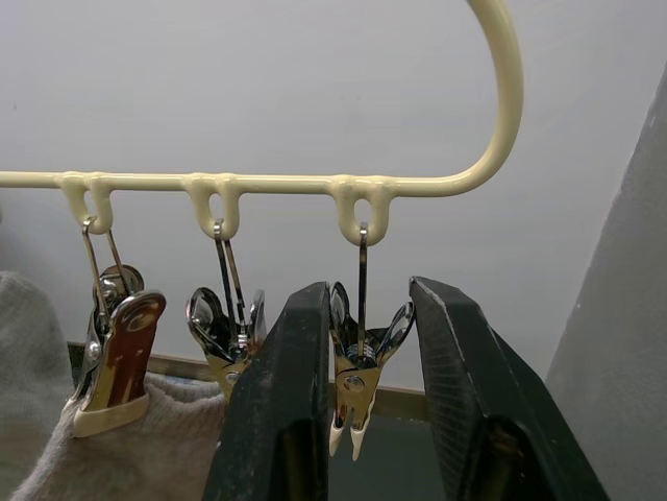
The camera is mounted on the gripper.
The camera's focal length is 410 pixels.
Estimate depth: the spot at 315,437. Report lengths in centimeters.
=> 6.2 centimeters
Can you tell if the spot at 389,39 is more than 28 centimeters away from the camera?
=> yes
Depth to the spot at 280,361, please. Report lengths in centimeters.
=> 7.0 centimeters
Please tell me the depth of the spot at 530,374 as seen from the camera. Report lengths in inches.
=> 2.7 inches
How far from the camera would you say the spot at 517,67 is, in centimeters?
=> 10.1 centimeters
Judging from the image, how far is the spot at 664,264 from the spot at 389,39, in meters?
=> 0.530 meters
